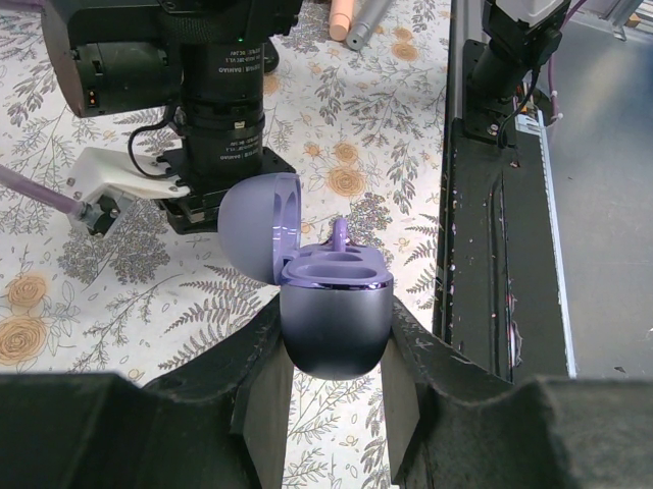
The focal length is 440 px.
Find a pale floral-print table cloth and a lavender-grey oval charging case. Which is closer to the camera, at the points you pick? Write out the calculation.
Pale floral-print table cloth: at (40, 300), depth ≈ 35.5 cm
Lavender-grey oval charging case: at (334, 277), depth ≈ 9.7 cm
Compare the depths: 9.7 < 35.5
Closer: lavender-grey oval charging case
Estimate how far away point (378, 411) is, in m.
0.367
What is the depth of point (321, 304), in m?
0.096
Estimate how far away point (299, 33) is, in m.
0.590
